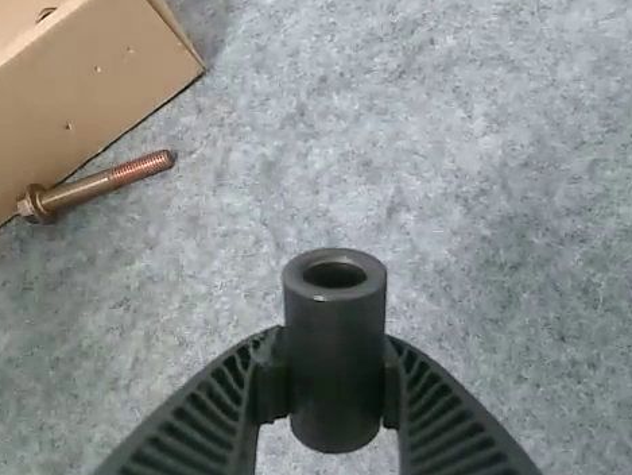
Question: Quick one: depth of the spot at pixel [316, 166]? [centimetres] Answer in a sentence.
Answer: Along the camera's viewing axis, the spot at pixel [316, 166] is 27.1cm out.

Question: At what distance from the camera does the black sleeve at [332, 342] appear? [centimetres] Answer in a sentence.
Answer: In this image, the depth of the black sleeve at [332, 342] is roughly 11.1cm.

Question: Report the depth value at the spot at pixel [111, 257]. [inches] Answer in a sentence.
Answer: The spot at pixel [111, 257] sits 11.4in from the camera.

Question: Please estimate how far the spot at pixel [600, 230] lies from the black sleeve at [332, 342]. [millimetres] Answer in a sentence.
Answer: The real-world distance between the spot at pixel [600, 230] and the black sleeve at [332, 342] is approximately 149mm.

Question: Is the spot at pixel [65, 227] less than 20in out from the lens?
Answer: yes

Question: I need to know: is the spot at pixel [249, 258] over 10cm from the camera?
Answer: yes

